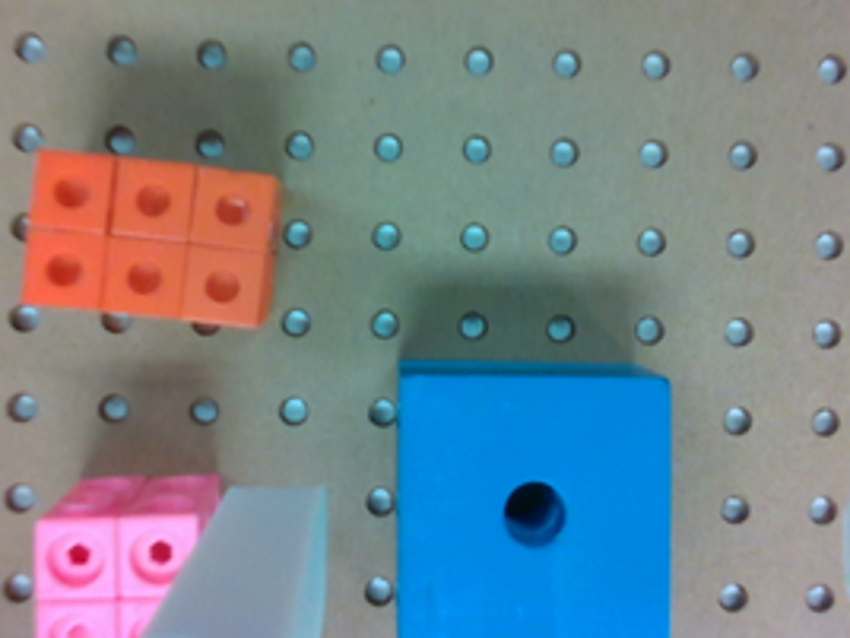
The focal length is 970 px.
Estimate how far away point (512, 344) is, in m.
0.28
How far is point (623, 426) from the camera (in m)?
0.25
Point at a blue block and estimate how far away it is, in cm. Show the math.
Pixel: (534, 465)
Endpoints: (401, 499), (670, 499)
Apparent span = 670 - 401 = 269 px
True span ≈ 6.9 cm
Distance from the camera = focal length * true span / apparent span = 970 * 6.9 / 269 = 24.9 cm
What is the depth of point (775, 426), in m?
0.28
